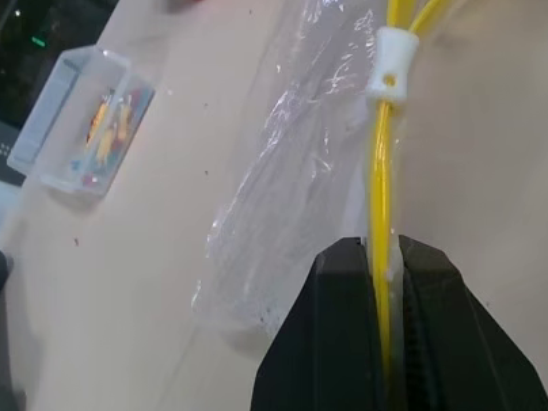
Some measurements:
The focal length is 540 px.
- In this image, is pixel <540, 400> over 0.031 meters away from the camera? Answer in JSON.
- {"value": true}
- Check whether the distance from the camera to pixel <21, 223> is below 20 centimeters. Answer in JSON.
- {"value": false}
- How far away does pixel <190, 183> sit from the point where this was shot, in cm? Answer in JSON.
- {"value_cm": 29}
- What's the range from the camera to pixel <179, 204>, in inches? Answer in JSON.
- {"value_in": 12}
